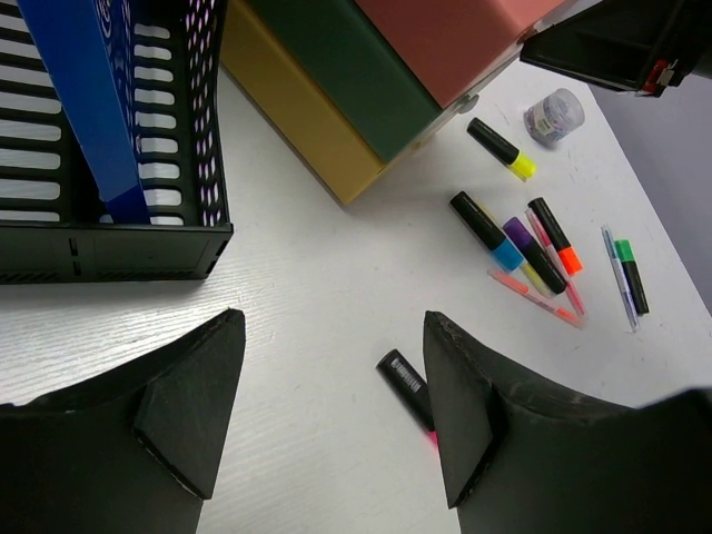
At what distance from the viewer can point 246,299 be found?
34.7cm

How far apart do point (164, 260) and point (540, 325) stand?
0.403m

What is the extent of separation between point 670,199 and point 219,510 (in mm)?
827

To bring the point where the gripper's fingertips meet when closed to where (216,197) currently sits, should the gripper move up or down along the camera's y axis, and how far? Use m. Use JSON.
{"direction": "up", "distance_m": 0.066}

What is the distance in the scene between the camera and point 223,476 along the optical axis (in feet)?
0.973

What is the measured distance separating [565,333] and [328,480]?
1.102 ft

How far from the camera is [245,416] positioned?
0.316 m

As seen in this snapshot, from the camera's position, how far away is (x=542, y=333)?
0.490m

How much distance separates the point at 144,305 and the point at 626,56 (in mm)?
372

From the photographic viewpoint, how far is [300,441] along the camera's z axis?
32.9 cm

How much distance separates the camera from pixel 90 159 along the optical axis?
191 millimetres

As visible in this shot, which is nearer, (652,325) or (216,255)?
(216,255)

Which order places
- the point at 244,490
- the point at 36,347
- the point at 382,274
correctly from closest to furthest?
1. the point at 36,347
2. the point at 244,490
3. the point at 382,274

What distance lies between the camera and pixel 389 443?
0.361 m

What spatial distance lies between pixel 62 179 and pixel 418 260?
12.25 inches

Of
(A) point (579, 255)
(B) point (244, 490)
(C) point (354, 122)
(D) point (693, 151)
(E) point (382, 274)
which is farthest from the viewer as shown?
(D) point (693, 151)

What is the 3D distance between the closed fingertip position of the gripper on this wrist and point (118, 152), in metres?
0.127

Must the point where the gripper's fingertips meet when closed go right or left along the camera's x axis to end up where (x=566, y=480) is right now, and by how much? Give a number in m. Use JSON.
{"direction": "right", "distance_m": 0.034}

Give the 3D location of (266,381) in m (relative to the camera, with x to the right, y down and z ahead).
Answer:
(-0.062, 0.084, 0.332)

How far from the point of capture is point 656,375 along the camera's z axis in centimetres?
56.7

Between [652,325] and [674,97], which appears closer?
[652,325]

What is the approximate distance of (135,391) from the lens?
79 millimetres

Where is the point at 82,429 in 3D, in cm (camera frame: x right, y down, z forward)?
(-3.7, 2.2, 6.0)

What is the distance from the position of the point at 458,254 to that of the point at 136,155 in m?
0.322

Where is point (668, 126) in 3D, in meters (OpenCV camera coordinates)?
(0.536, -0.242, 0.722)

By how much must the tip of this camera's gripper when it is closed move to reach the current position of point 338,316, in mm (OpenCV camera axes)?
(-2, 22, 230)

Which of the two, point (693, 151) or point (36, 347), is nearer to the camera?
point (36, 347)
